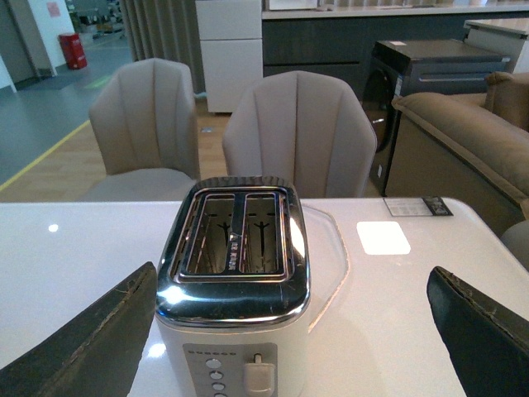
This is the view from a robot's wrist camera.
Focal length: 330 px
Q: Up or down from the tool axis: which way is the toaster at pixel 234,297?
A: down
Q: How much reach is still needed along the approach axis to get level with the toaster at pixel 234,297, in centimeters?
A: 13.4
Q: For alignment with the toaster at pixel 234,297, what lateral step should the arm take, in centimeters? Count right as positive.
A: -3.5
